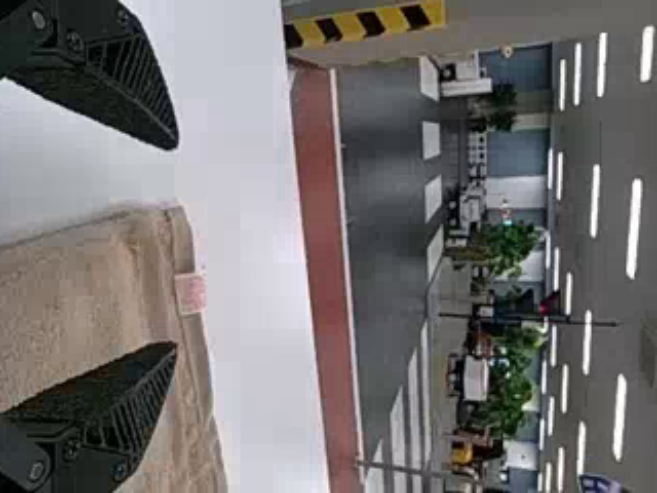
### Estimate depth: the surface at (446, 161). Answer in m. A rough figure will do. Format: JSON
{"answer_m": 9.0}

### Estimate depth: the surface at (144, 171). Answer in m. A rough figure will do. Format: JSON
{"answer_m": 0.3}

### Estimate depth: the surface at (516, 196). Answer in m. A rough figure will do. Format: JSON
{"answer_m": 13.8}

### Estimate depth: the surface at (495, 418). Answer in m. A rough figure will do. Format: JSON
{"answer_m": 9.7}

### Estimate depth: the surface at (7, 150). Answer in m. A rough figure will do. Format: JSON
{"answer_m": 0.2}

